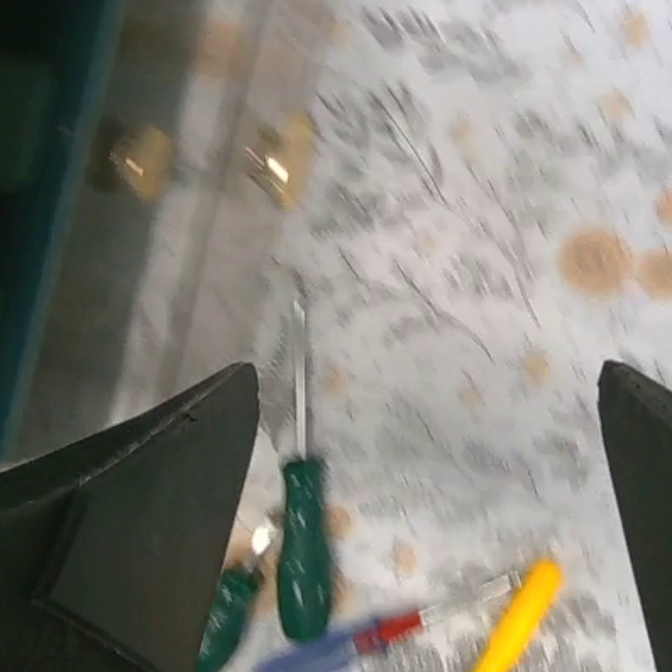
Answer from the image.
(1) Claim one: the green screwdriver at pixel (x=303, y=576) sits left of the yellow screwdriver at pixel (x=525, y=613). Claim two: the green screwdriver at pixel (x=303, y=576) sits right of the yellow screwdriver at pixel (x=525, y=613). Which claim is true, the second claim or the first claim?
Solution: the first claim
(2) If you had to nudge the green screwdriver at pixel (x=303, y=576) out of the gripper's reach, which direction, left or right, in the camera frame would you nudge it?
Solution: left
(3) If you covered the right half of this photo with your hand, would most of the yellow screwdriver at pixel (x=525, y=613) still be visible?
Solution: no
